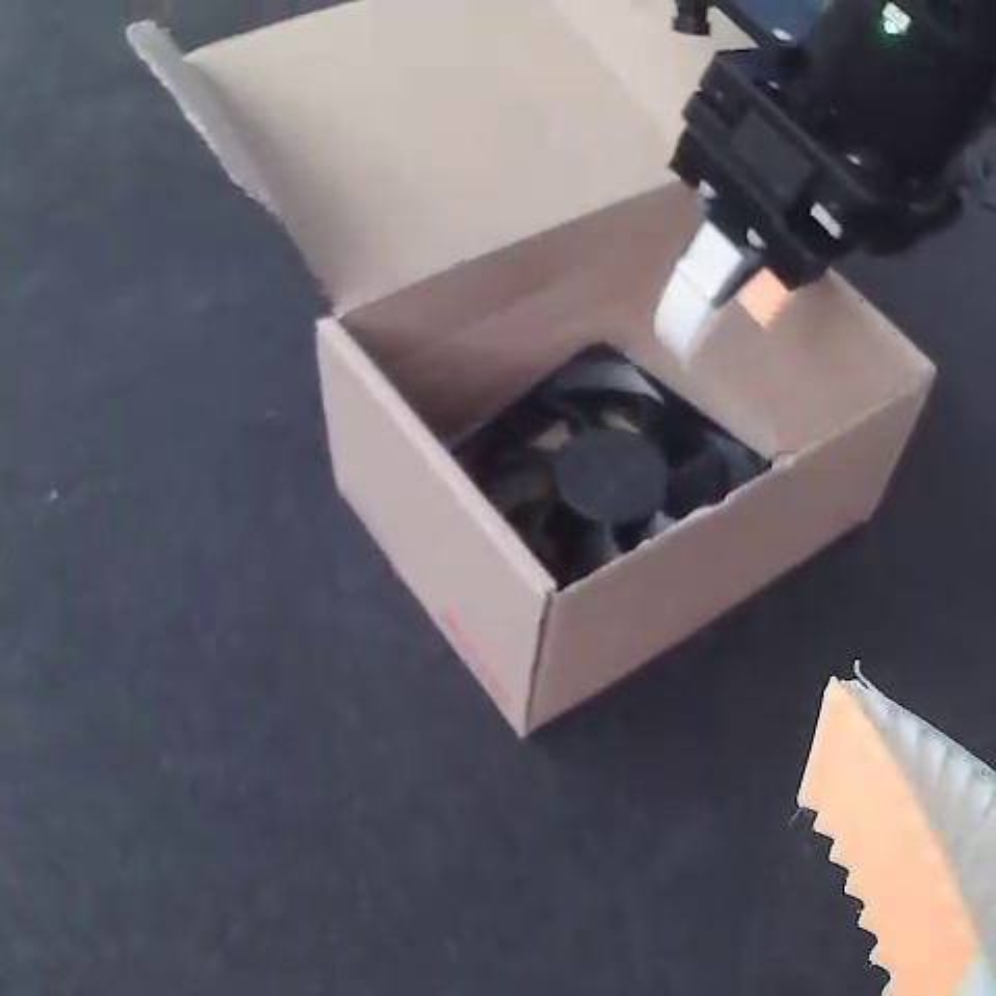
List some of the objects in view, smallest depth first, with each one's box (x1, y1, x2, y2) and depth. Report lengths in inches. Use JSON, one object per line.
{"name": "brown cardboard box", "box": [129, 0, 934, 732], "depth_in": 15.4}
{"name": "black computer fan", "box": [457, 347, 768, 583], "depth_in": 16.0}

